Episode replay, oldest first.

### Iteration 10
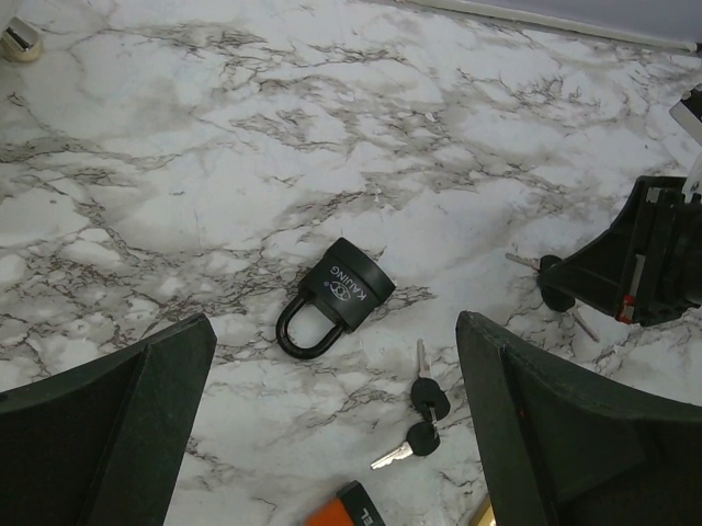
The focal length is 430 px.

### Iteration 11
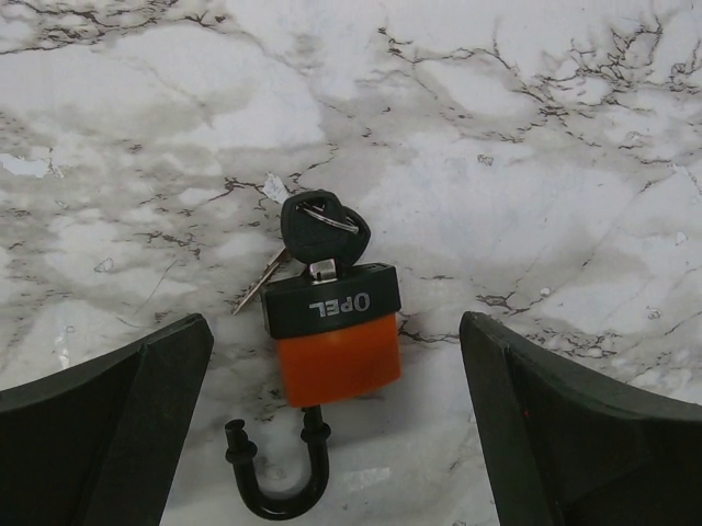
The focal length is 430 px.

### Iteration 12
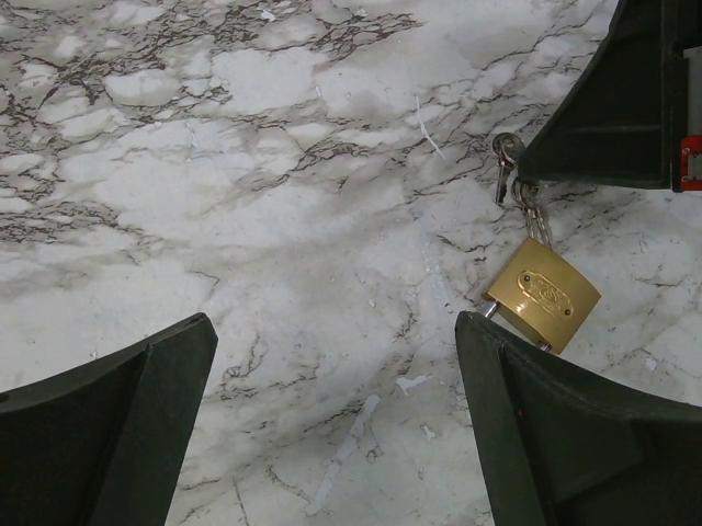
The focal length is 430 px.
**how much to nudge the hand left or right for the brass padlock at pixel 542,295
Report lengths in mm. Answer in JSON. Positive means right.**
{"right_mm": 100}

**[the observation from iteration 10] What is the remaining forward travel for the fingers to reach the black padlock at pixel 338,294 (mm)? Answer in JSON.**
{"estimate_mm": 98}

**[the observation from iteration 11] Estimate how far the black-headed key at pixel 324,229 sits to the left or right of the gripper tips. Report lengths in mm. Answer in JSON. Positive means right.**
{"right_mm": -3}

